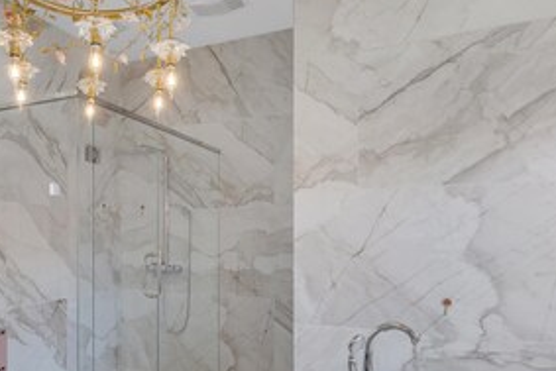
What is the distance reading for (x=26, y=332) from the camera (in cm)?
277

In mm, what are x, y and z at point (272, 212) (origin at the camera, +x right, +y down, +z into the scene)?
(-80, 226, 4152)

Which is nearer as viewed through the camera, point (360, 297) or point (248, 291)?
point (360, 297)

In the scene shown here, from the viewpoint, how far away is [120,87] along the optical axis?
445cm

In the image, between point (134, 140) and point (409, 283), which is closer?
point (409, 283)

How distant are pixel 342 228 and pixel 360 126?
0.53 meters

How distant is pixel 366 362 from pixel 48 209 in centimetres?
186

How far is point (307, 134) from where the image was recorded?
302 centimetres

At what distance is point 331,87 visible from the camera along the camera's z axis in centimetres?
301

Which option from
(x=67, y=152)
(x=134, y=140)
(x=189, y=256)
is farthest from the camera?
(x=189, y=256)

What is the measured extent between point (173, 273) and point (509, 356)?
2131 mm

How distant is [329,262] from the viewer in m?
2.92

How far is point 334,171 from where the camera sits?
2.96 m

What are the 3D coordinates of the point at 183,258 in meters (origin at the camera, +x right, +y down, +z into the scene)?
(-0.73, 0.56, 3.96)

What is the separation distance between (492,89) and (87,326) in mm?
2372

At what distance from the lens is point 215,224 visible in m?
4.23

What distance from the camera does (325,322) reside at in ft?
9.51

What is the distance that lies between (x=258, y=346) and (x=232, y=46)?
2360 mm

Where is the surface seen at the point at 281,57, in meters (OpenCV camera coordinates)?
(-0.02, -0.94, 4.22)

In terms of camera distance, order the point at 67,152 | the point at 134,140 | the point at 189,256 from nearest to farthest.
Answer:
the point at 67,152
the point at 134,140
the point at 189,256

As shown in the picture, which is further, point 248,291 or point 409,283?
point 248,291

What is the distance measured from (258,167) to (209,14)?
1169mm

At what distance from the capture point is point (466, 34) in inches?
114
